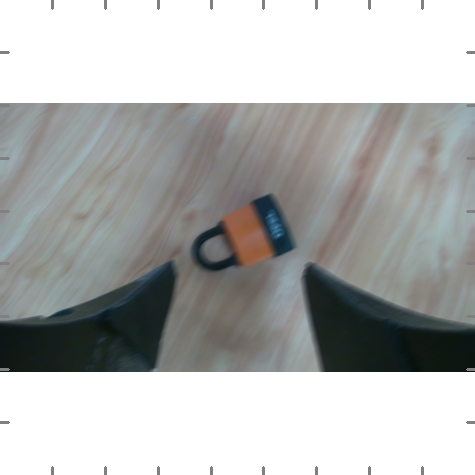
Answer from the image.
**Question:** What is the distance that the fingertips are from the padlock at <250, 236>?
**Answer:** I'd put it at 3.6 cm.

